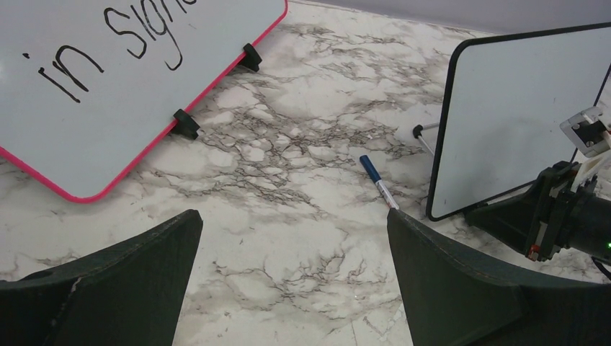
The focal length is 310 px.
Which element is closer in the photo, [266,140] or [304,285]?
[304,285]

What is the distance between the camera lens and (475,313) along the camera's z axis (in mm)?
72

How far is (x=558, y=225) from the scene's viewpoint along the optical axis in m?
0.306

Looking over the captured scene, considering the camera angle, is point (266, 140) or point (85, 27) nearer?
point (85, 27)

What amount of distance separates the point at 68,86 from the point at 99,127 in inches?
1.74

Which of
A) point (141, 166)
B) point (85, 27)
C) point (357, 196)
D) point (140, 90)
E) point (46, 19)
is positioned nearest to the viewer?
point (46, 19)

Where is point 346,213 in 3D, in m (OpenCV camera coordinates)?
(0.047, 0.046, 0.394)

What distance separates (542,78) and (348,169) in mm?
251

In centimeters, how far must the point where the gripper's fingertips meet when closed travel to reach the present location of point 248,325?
21.3

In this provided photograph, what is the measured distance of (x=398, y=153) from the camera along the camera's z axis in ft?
1.512

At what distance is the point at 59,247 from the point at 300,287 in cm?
24.6

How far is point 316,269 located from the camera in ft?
1.155

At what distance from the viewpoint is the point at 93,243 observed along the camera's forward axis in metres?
0.314

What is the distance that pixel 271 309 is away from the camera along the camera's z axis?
321mm

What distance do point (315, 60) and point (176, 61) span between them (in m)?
0.233

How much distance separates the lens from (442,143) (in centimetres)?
33.3

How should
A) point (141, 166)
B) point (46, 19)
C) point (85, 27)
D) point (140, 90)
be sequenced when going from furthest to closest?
point (141, 166) → point (140, 90) → point (85, 27) → point (46, 19)

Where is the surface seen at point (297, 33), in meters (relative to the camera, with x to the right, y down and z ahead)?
(-0.018, -0.250, 0.542)

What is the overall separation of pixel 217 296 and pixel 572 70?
487mm

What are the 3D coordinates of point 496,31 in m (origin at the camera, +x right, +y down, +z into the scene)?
(0.429, -0.332, 0.705)

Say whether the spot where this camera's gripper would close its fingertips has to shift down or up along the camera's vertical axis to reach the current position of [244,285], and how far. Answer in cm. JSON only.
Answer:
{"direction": "down", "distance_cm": 9.5}

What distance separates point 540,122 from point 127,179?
512mm

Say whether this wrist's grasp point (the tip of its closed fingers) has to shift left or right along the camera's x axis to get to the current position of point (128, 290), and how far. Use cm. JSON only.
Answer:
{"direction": "left", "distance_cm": 4.3}

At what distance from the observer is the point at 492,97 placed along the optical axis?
33.5cm

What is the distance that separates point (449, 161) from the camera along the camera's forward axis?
35.0 centimetres

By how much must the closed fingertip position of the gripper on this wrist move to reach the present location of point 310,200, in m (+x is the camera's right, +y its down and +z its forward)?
(0.010, 0.011, 0.242)

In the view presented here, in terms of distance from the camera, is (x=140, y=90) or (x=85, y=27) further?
(x=140, y=90)
